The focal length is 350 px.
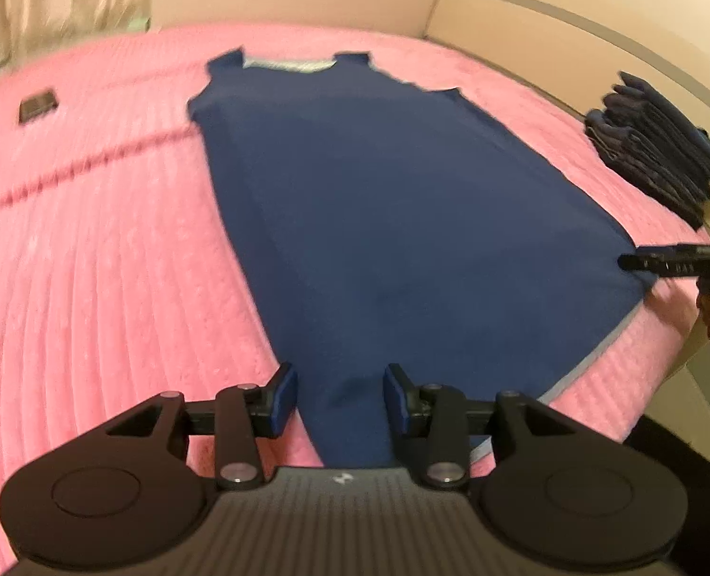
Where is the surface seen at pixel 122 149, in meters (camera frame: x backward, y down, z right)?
(-0.285, -0.145, -0.241)

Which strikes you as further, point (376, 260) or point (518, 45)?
point (518, 45)

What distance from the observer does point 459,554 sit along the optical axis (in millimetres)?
41

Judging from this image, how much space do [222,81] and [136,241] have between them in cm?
36.2

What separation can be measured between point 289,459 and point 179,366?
0.074 meters

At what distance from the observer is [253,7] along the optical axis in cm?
100.9

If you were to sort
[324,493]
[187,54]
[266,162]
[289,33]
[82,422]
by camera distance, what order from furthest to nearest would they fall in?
[289,33] > [187,54] > [266,162] > [82,422] > [324,493]

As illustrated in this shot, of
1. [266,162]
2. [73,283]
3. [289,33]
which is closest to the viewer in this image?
[73,283]

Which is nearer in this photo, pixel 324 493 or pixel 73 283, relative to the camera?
pixel 324 493

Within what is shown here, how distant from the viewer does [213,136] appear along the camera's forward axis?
30.4cm

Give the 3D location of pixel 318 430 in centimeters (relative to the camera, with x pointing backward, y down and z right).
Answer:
(-14.8, 6.4, -1.6)

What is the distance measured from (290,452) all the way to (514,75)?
1.536 m

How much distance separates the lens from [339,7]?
1.155 metres

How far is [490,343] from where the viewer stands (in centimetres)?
19.9

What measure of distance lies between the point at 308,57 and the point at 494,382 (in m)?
0.730

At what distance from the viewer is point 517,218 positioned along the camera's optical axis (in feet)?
0.985

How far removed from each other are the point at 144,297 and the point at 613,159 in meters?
0.897

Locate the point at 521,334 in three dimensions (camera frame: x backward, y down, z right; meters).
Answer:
(-0.211, 0.030, 0.110)

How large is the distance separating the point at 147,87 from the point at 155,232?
1.254 ft

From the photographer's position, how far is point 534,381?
19.0 centimetres

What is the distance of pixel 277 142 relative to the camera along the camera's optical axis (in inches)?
11.87

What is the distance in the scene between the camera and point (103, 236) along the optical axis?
208 mm

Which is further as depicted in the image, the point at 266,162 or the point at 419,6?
the point at 419,6
